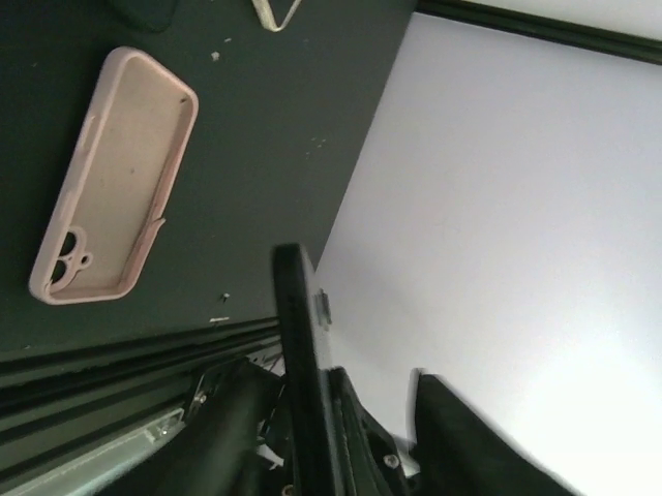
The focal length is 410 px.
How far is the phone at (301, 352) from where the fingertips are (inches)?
0.7 in.
